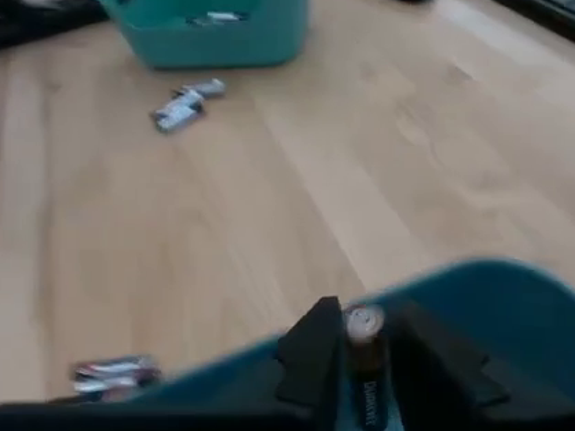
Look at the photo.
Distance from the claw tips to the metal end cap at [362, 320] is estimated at 1.4 cm.
